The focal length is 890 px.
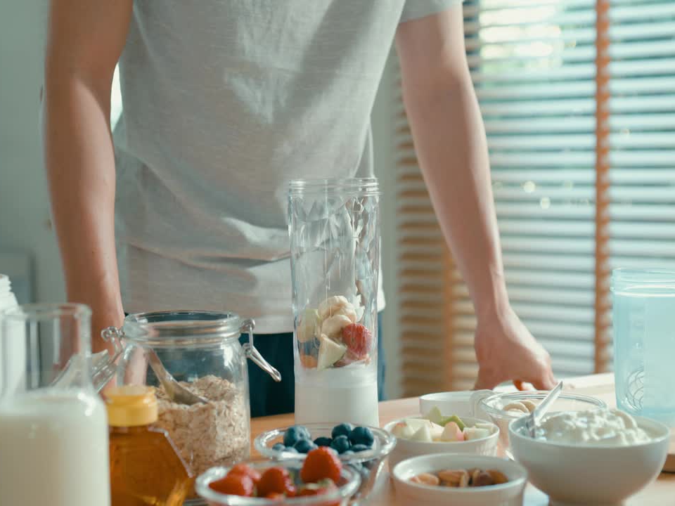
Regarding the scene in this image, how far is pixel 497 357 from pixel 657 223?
4.94 ft

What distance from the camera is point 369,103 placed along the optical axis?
142 centimetres

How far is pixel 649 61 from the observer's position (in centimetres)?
258

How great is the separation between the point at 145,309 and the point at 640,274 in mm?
712

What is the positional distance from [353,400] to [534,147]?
6.62 ft

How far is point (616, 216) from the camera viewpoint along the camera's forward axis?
2645 millimetres

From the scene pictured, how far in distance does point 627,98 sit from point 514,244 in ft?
1.85

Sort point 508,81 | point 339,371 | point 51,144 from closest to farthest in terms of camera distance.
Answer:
point 339,371 → point 51,144 → point 508,81

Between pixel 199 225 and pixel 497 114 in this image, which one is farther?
pixel 497 114

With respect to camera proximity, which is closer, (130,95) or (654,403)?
(654,403)

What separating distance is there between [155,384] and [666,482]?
52 centimetres

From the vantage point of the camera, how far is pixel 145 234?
133 cm

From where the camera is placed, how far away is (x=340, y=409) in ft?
3.05

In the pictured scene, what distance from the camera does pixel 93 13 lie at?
1.10 meters

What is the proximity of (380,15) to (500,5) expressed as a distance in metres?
1.55

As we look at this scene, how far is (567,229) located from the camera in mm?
2739

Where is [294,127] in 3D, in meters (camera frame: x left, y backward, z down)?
(0.06, -1.34, -0.19)

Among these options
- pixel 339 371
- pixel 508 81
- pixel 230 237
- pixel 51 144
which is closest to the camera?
pixel 339 371

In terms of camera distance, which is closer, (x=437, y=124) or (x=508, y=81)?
(x=437, y=124)

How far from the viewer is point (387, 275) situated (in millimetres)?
3074

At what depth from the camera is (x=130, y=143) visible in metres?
1.34

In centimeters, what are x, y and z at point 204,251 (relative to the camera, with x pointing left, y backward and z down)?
(19, -130, 0)

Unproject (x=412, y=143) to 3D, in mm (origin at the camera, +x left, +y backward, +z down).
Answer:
(-249, -2960, -364)
